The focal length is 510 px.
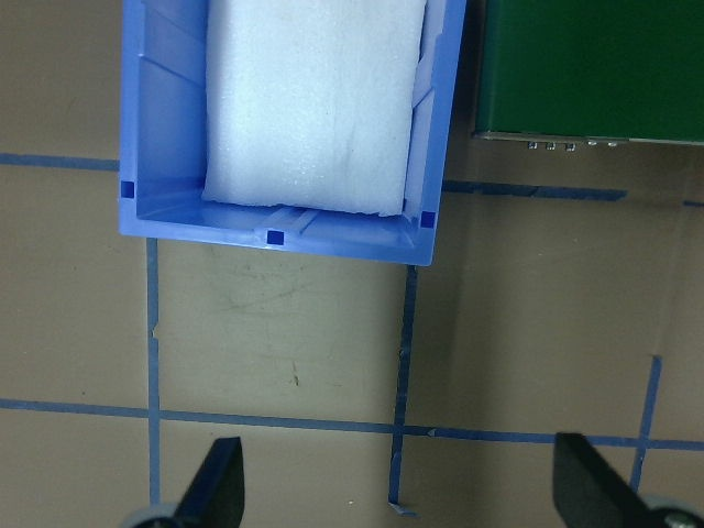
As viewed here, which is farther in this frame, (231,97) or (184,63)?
(231,97)

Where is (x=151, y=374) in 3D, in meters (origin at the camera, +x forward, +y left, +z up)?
(0.487, 0.194, -0.104)

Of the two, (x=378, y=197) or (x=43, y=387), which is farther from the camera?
(x=43, y=387)

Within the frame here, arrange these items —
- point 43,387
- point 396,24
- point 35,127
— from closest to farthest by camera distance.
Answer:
point 396,24, point 35,127, point 43,387

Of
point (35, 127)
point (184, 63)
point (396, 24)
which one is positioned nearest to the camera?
point (184, 63)

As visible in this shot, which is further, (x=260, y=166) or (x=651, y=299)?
(x=651, y=299)

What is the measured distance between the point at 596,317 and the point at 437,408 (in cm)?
17.2

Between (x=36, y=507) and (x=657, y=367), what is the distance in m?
0.629

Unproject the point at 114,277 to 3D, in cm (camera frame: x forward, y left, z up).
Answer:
(46.9, 22.1, -1.1)

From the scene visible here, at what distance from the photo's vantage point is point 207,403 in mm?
492

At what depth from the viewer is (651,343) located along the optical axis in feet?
1.568

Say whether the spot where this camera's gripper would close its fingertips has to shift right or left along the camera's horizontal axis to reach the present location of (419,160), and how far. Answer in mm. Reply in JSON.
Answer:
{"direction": "right", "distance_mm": 32}

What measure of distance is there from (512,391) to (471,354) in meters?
0.054

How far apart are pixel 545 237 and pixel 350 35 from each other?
0.789ft

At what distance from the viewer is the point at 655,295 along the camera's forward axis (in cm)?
46.9

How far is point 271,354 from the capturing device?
0.482 m

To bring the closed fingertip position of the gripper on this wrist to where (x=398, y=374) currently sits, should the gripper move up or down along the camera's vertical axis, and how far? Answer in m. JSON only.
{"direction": "down", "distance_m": 0.046}

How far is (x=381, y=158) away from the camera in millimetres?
414

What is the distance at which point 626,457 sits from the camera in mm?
500

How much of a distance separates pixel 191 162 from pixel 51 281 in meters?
0.193

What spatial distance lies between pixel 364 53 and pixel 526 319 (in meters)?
0.274

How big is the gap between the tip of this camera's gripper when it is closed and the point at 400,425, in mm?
349

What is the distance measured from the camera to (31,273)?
46.9 cm

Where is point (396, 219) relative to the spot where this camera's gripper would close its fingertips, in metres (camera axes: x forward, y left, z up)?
(0.267, -0.022, 0.097)

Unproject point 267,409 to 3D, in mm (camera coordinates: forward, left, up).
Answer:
(493, 84, -139)

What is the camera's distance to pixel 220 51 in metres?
0.399

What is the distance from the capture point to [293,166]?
0.415 metres
